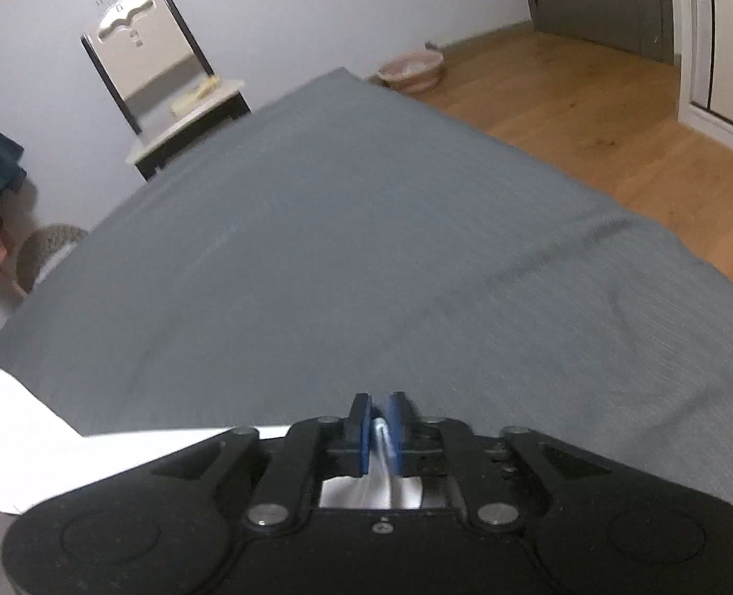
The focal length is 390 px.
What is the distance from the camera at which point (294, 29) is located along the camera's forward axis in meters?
1.274

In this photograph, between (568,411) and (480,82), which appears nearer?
(568,411)

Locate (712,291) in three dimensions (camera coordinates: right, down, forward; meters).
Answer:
(0.162, -0.004, 0.131)

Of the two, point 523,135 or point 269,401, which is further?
point 523,135

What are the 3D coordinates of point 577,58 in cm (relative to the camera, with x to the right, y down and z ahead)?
(95.6, -113.1, 138.3)

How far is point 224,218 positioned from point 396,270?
7.10 inches

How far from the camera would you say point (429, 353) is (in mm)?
168

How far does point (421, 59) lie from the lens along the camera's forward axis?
1.503 meters

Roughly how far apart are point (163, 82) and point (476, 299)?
4.972 feet

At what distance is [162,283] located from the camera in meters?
0.288

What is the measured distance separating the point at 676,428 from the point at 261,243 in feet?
0.867

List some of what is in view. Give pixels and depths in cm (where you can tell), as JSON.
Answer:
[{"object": "pink basin", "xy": [410, 69], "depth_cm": 148.1}, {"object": "white shirt", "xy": [13, 429]}]

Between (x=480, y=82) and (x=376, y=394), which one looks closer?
(x=376, y=394)

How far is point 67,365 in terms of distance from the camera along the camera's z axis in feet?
0.915

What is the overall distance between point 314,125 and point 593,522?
0.406 metres

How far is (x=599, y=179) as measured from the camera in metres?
0.889

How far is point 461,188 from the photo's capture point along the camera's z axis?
0.232m

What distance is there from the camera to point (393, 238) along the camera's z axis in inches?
8.78
